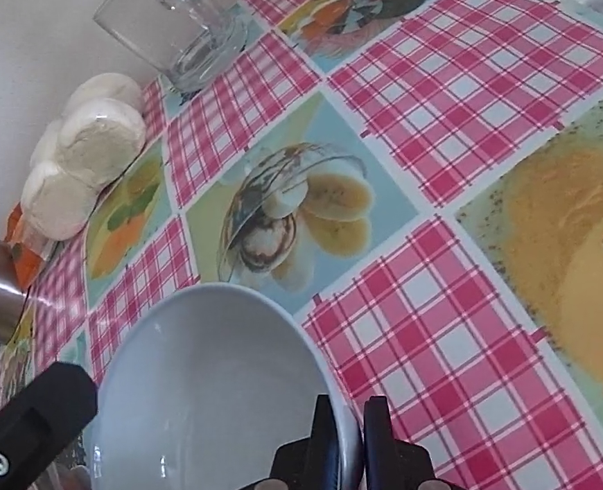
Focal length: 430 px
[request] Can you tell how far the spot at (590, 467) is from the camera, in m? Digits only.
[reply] 0.091
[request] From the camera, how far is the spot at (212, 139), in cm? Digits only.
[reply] 28.6
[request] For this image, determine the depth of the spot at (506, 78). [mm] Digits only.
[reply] 168
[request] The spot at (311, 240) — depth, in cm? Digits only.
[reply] 19.5
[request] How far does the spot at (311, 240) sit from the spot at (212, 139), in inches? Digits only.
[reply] 5.3
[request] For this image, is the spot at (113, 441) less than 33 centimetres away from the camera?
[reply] Yes
